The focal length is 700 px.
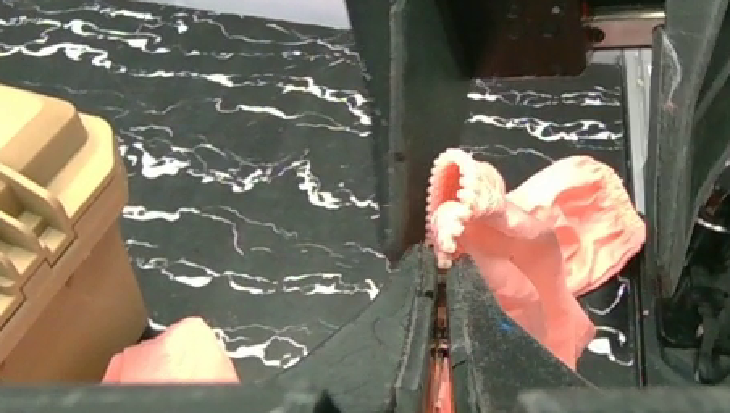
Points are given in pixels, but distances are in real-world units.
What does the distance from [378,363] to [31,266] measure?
30.0 centimetres

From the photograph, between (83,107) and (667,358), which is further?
(83,107)

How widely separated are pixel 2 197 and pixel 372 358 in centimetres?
30.7

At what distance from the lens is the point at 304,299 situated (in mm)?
545

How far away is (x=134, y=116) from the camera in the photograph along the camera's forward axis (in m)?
0.682

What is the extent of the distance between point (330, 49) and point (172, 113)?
0.581 ft

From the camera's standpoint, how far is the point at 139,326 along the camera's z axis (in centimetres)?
50.8

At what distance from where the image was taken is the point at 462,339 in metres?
0.094

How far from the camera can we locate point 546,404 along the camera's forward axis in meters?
0.034

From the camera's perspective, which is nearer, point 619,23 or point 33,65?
point 619,23

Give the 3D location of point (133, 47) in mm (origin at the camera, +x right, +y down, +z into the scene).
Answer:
(-237, -165, 750)

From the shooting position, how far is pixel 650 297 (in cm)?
54.0

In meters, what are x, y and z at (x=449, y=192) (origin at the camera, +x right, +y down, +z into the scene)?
(0.019, -0.003, 0.153)

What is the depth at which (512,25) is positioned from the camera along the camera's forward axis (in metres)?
0.200

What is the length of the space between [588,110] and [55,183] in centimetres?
49.9

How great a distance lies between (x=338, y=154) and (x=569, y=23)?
0.462m

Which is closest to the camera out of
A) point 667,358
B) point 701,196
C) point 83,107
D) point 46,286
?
point 701,196

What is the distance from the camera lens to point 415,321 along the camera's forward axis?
0.103m

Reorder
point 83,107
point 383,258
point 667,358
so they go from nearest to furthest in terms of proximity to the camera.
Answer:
1. point 667,358
2. point 383,258
3. point 83,107

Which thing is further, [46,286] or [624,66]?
[624,66]

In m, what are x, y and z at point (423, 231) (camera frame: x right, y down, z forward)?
(0.016, 0.007, 0.187)

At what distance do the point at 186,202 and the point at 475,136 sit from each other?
0.876 feet

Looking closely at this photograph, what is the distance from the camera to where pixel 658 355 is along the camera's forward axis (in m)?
0.505
